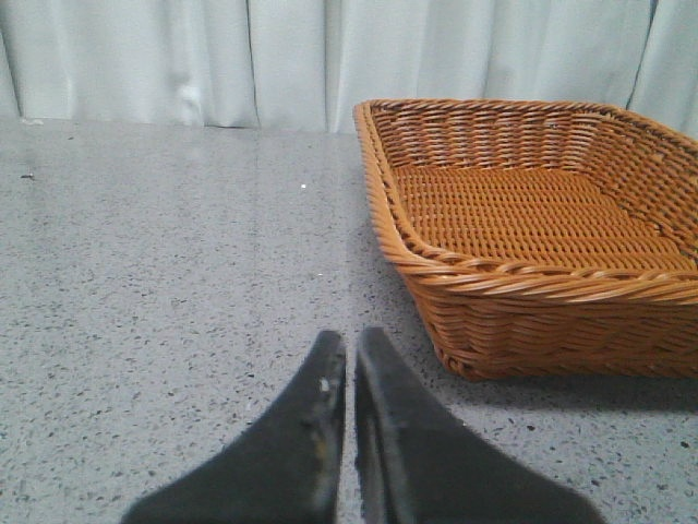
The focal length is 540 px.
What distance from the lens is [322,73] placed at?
59.8cm

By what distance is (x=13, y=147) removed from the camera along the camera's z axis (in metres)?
0.517

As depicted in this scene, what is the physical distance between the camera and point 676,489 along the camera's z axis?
7.45 inches

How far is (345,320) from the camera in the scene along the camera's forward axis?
0.905ft

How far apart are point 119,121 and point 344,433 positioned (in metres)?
0.641

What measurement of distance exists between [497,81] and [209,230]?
1.347 ft

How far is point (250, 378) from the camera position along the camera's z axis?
0.233 m

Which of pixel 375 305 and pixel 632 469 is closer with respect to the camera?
pixel 632 469

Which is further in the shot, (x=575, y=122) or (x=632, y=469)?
(x=575, y=122)

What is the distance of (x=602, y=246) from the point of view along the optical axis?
0.346 meters

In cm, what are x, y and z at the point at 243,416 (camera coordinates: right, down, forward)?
(-4.2, 6.9, 21.2)

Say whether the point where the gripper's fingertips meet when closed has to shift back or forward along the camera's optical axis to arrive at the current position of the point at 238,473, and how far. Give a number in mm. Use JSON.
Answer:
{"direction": "back", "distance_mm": 58}

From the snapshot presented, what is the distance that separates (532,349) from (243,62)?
479mm

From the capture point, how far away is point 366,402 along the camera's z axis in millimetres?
90

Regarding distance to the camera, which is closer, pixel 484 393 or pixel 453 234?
pixel 484 393

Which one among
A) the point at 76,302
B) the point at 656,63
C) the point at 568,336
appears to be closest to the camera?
the point at 568,336

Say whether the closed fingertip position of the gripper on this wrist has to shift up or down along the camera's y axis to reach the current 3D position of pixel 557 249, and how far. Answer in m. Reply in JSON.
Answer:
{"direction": "up", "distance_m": 0.027}

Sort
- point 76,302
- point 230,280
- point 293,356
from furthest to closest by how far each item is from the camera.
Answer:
point 230,280 → point 76,302 → point 293,356

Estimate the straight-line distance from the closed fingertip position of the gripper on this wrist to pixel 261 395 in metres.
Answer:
0.117

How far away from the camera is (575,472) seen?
19.5 cm

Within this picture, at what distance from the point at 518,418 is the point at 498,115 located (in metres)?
0.326

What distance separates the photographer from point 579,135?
1.585ft

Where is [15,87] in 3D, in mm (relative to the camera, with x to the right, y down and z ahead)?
(-380, -173, 617)

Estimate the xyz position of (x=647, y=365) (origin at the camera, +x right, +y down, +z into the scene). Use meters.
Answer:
(0.129, 0.054, 0.236)

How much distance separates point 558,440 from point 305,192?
0.291 m

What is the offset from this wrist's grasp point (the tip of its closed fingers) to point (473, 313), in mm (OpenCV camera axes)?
(48, -5, 89)

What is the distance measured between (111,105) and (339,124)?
0.857 feet
